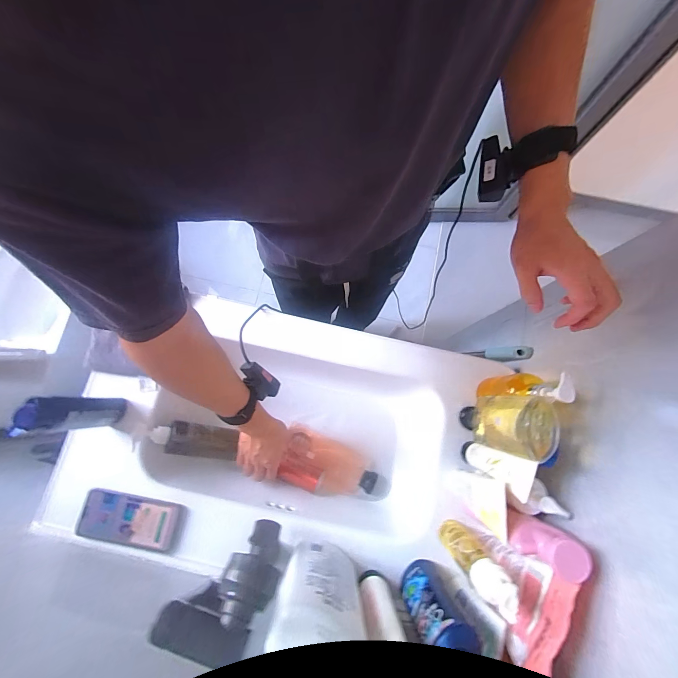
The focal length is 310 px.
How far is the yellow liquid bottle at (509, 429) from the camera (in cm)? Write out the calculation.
Edges: (460, 411), (559, 444)
Actual size ≈ 16.3 cm
Size in pixels = √((559 − 460)² + (444 − 411)²) = 104 px
Distance from the camera = focal length × actual size / size in pixels = 310 × 16.3 / 104 = 48.6 cm
